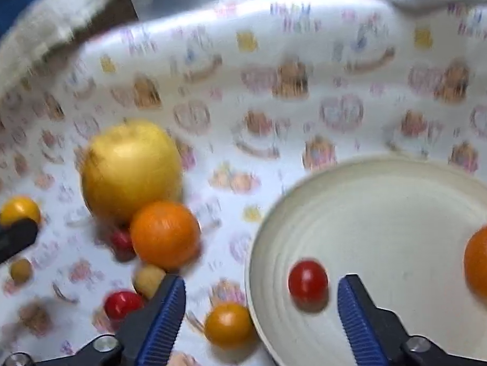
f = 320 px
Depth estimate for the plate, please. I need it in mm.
220 mm

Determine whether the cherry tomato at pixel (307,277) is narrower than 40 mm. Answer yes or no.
yes

